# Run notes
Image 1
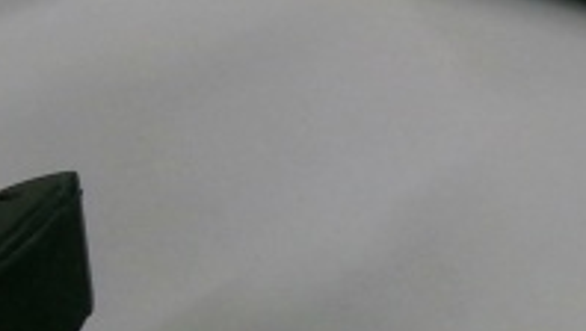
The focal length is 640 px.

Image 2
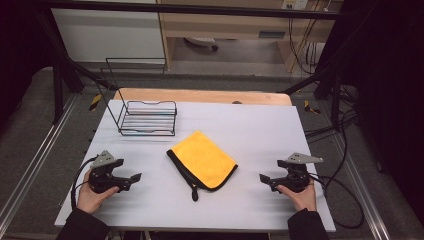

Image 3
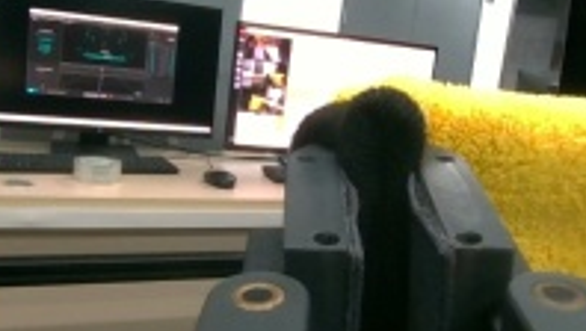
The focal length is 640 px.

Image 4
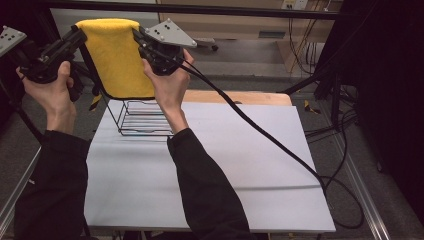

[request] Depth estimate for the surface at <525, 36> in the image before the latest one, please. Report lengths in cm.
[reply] 571.0 centimeters
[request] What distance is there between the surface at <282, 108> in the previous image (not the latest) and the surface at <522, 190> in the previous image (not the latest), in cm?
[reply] 169.4 centimeters
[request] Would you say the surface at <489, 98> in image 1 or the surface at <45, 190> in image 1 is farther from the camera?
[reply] The surface at <489, 98> in image 1
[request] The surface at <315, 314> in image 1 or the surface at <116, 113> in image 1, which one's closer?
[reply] The surface at <315, 314> in image 1
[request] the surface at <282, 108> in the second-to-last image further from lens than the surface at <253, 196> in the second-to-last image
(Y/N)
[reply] Y
